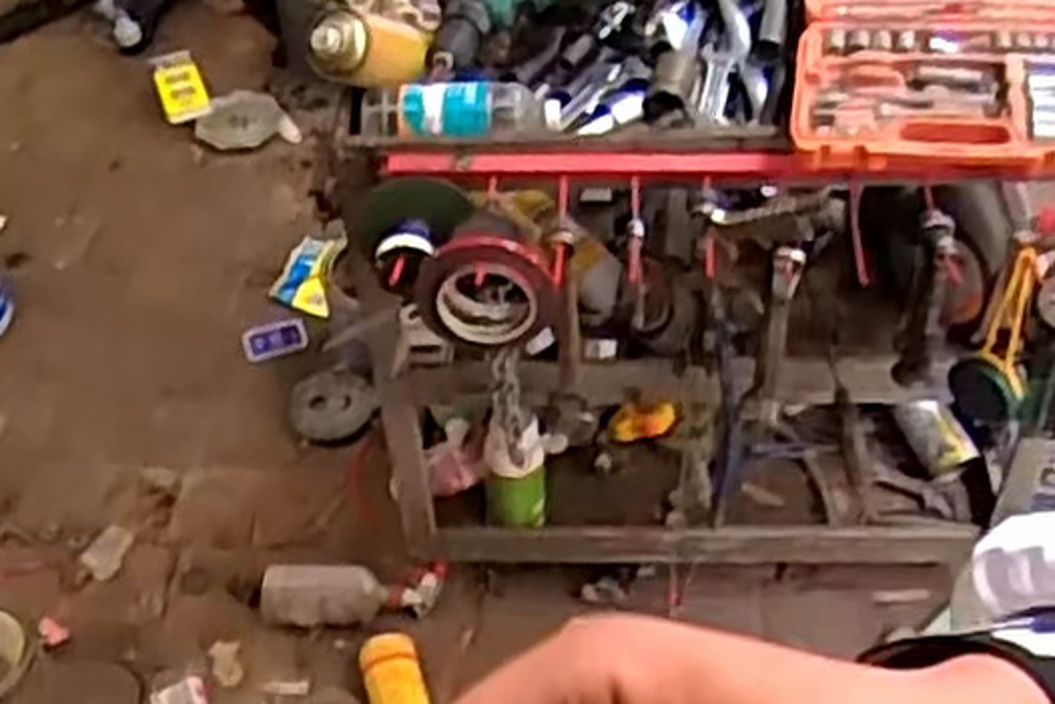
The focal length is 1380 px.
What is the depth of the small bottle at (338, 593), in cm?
169.5
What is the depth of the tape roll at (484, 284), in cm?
113.5
